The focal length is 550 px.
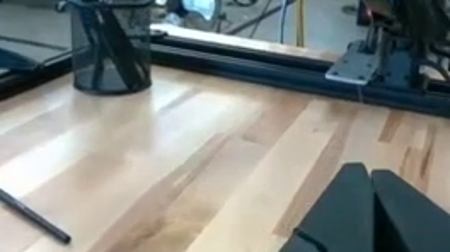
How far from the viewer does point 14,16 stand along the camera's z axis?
4.110 meters

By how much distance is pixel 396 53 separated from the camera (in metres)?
0.603

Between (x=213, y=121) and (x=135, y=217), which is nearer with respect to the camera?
(x=135, y=217)

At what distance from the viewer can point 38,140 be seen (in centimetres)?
50.9

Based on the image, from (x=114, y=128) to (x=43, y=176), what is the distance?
0.319 feet

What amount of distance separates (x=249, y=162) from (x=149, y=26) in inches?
8.70

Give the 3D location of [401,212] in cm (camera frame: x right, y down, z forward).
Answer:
(2.7, 1.3, 8.1)

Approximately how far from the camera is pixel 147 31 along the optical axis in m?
0.617

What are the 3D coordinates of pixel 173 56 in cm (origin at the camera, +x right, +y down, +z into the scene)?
(-6.1, -8.6, 70.1)

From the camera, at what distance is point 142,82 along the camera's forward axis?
623 mm

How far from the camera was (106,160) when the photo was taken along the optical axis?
1.568 ft

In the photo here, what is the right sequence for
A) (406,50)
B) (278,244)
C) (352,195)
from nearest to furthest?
(352,195), (278,244), (406,50)

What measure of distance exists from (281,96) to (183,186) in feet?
0.716

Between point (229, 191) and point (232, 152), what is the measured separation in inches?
2.62

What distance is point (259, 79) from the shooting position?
657 millimetres

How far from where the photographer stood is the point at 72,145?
1.649ft

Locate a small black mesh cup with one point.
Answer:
[111,39]

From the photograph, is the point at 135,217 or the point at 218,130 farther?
the point at 218,130
